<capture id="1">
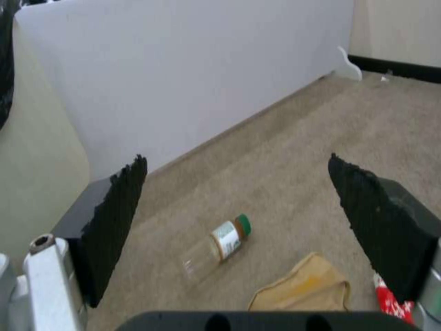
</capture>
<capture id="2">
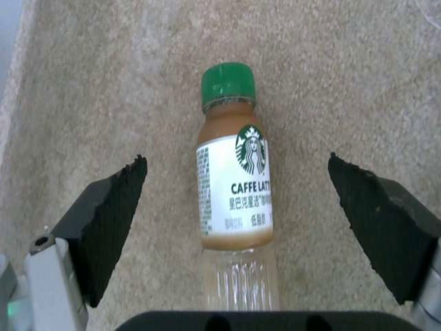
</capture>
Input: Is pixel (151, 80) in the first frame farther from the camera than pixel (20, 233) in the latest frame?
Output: Yes
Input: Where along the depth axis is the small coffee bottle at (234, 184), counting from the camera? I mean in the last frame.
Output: 137 millimeters
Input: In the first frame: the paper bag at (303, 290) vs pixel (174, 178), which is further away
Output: Pixel (174, 178)
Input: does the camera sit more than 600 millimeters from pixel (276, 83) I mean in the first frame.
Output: Yes
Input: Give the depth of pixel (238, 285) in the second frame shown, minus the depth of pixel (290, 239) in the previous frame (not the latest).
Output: -371 millimeters
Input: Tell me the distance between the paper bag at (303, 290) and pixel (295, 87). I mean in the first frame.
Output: 801 millimeters
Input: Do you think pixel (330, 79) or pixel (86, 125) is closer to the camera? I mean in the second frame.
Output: Pixel (330, 79)
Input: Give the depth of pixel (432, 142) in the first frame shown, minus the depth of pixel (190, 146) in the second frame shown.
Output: 465 millimeters
